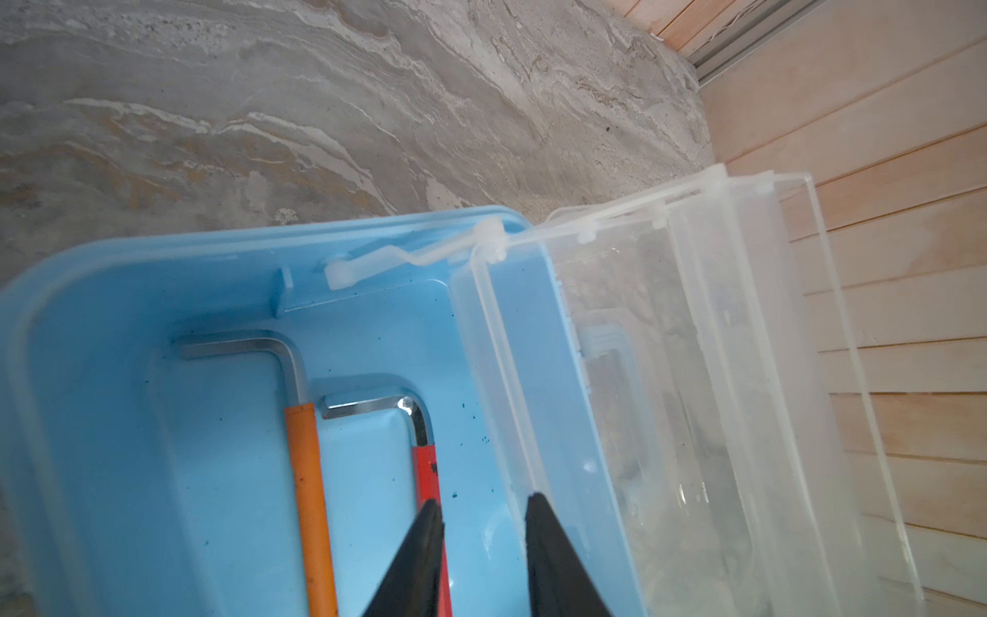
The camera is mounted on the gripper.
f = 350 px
<question>Is the orange-handled hex key near (307, 482) within a radius of 58 millimeters around the gripper fingertips?</question>
<answer>No.</answer>
<question>How much more must the gripper move forward for its fingers to be level with the red-handled hex key near (425, 469) in millimeters? Leave out the unit.</question>
<answer>60</answer>
<question>quick check: the red-handled hex key near (425, 469) left or right of the tool tip</question>
<answer>left</answer>
